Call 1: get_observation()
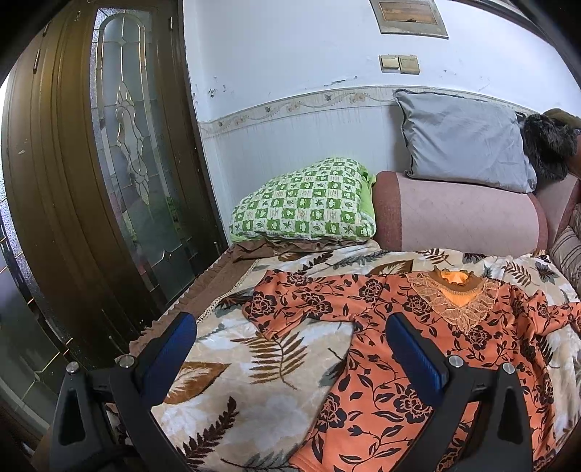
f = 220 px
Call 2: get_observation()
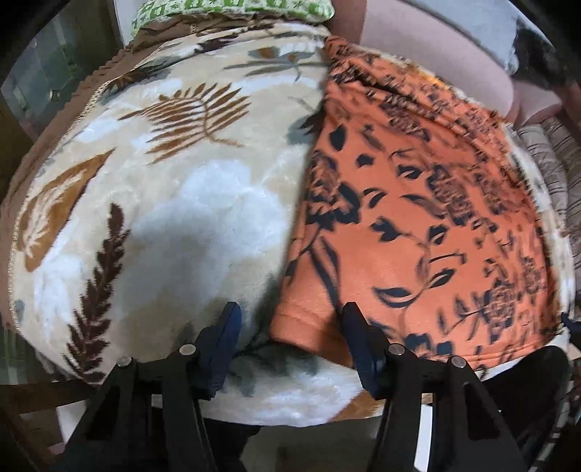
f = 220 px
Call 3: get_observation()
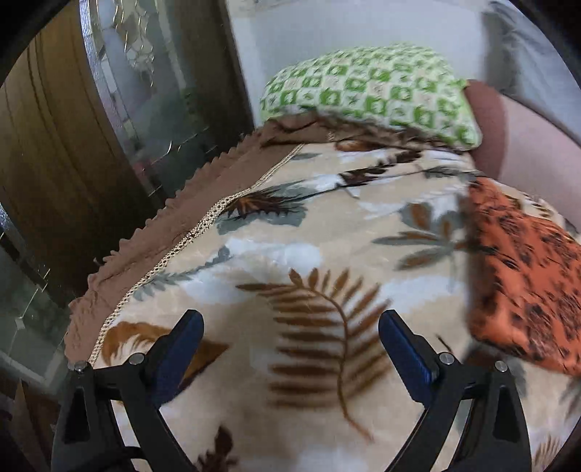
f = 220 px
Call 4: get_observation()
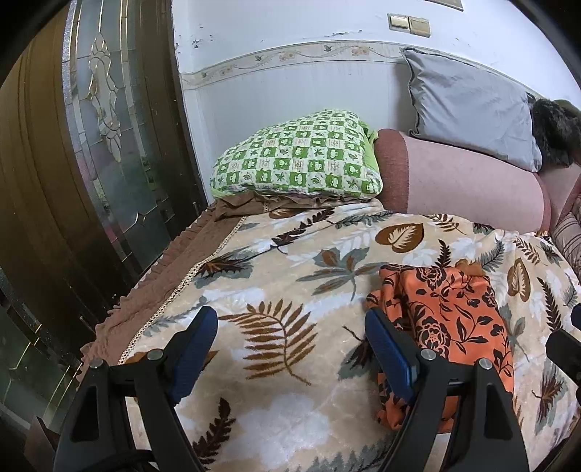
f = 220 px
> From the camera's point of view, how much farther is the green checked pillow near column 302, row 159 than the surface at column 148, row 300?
211 millimetres
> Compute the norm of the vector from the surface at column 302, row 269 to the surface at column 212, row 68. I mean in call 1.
1203 millimetres
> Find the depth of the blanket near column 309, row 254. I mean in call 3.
249 millimetres
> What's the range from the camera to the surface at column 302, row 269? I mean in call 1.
637 millimetres
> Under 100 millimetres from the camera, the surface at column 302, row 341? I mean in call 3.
no
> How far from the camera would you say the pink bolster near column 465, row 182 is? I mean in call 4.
511 millimetres
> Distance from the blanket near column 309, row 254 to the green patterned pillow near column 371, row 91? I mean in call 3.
364 millimetres
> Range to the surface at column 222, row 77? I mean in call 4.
789 millimetres
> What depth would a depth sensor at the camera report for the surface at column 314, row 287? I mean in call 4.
394 millimetres
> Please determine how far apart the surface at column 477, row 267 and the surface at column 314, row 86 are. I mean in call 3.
455 millimetres
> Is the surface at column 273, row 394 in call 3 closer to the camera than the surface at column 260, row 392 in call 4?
yes
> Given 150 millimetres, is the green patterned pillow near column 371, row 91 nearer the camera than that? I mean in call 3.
no
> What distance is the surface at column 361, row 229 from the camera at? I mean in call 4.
520 millimetres
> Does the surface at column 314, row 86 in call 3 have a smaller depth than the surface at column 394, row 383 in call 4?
no
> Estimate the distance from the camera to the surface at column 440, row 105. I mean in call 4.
511 millimetres
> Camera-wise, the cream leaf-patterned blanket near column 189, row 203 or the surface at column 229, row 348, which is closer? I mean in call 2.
the surface at column 229, row 348
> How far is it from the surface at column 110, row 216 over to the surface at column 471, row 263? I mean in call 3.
861 millimetres
